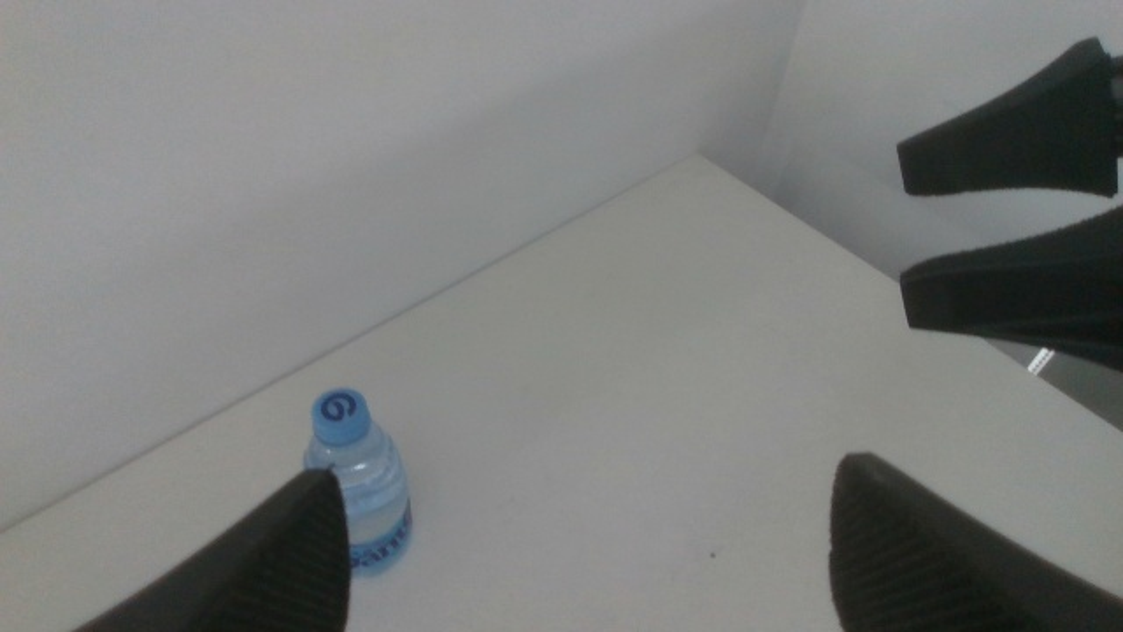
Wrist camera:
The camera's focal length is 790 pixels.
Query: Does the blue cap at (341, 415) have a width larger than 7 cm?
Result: No.
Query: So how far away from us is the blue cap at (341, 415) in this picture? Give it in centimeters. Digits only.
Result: 47.5
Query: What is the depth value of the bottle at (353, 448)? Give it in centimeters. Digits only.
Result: 47.2
